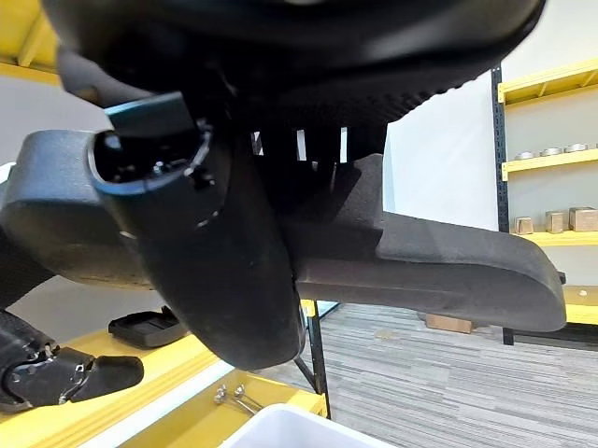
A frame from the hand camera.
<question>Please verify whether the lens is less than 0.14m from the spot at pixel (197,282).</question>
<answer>Yes</answer>
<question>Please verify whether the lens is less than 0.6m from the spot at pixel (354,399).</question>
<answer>No</answer>
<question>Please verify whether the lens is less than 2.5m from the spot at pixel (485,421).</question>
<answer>Yes</answer>
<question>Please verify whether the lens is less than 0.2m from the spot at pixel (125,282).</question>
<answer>Yes</answer>
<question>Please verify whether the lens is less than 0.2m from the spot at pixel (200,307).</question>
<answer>Yes</answer>
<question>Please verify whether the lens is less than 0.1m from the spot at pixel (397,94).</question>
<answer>Yes</answer>
